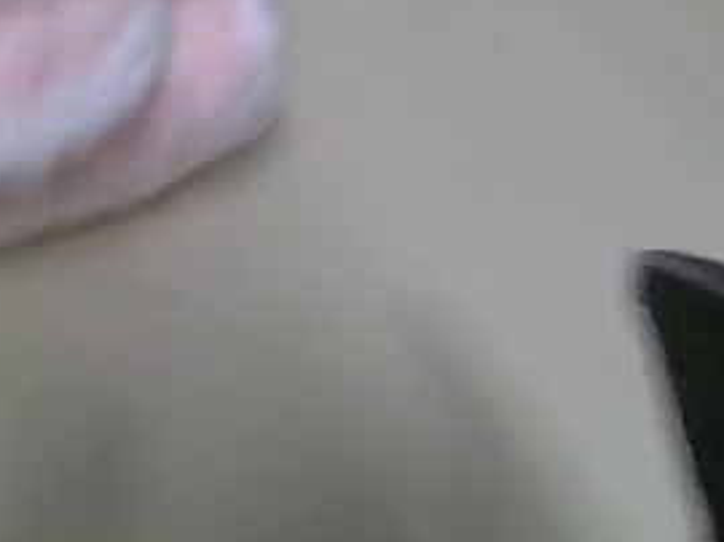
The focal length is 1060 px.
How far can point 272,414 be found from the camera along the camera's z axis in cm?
17.6

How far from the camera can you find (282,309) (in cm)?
18.9

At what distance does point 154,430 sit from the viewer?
0.529ft

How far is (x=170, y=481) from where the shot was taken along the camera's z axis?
158 mm

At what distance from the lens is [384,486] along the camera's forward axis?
179 millimetres

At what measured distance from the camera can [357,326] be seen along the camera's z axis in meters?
0.196
